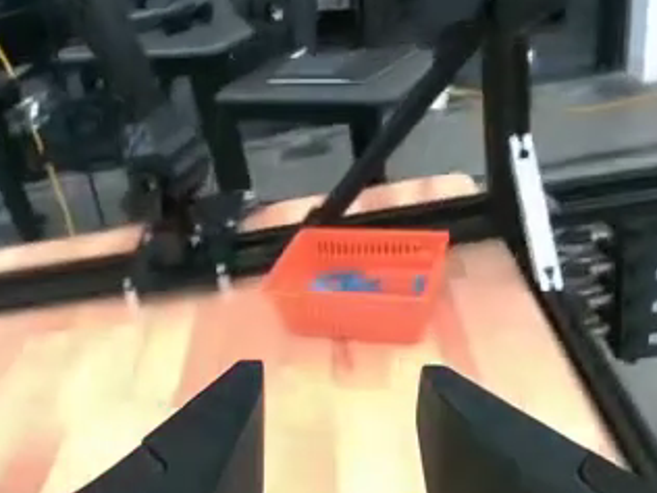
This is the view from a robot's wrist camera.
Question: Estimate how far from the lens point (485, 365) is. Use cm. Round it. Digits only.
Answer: 58

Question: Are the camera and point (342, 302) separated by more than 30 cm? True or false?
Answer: true

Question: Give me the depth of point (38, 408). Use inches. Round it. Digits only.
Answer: 25

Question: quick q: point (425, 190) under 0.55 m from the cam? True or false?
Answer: false

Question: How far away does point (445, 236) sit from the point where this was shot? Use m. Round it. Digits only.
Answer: 0.71

